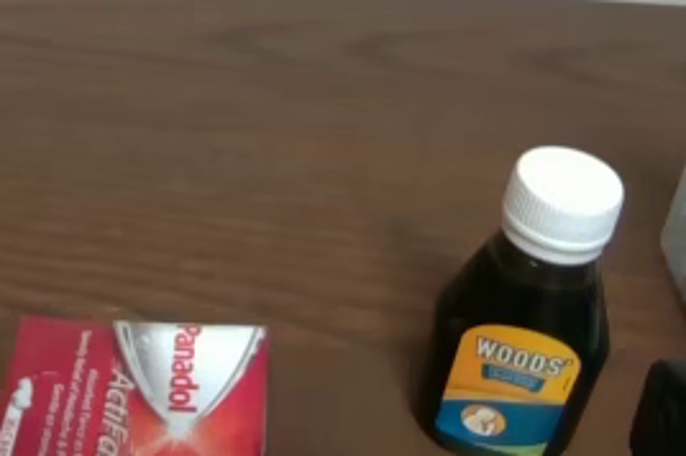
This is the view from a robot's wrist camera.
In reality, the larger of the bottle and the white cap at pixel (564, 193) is the bottle.
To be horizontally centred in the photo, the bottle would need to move left.
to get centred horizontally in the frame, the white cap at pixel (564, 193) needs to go left.
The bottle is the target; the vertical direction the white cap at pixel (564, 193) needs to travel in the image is down.
